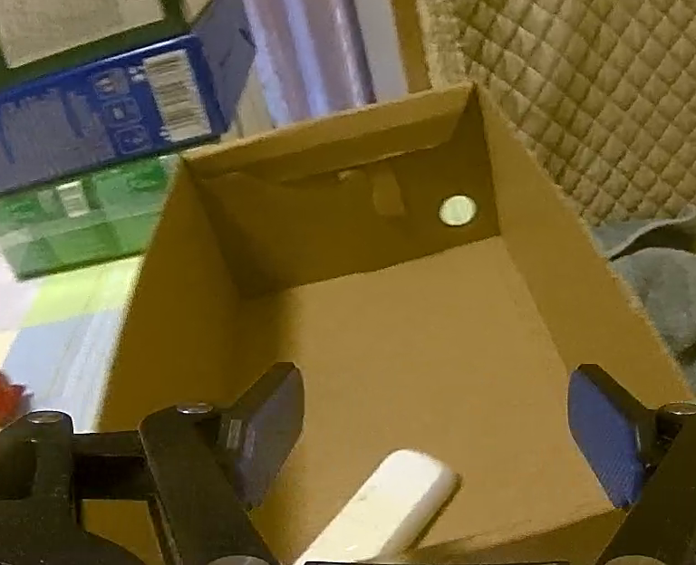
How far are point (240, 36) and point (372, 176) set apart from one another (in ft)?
0.89

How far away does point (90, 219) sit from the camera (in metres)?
0.60

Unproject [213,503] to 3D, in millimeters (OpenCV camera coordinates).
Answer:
(-16, 26, 75)

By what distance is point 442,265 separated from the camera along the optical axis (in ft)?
1.65

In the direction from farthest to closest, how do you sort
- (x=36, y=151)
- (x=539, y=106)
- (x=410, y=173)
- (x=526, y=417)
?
(x=539, y=106) > (x=36, y=151) > (x=410, y=173) > (x=526, y=417)

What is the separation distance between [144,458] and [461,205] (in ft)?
1.41

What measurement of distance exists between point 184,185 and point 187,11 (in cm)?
15.8

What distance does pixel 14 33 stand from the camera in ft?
1.63

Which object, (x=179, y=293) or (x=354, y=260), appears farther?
(x=354, y=260)

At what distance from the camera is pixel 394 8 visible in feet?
2.33

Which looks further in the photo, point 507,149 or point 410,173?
point 410,173

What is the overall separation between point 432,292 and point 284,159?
141mm

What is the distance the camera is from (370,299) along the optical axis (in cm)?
49.2

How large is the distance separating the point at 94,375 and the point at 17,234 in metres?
0.20

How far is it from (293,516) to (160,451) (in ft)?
0.96

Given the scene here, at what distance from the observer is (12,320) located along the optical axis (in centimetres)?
59.4

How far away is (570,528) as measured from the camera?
175 millimetres

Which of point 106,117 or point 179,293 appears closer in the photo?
point 179,293

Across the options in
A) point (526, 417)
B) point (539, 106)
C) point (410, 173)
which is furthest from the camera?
point (539, 106)

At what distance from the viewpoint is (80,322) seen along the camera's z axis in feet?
1.85

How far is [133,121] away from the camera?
0.55 m

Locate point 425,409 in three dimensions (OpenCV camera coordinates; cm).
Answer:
(4.5, 7.7, 40.1)

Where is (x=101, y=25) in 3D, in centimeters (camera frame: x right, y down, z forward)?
(-20.6, -20.1, 49.8)
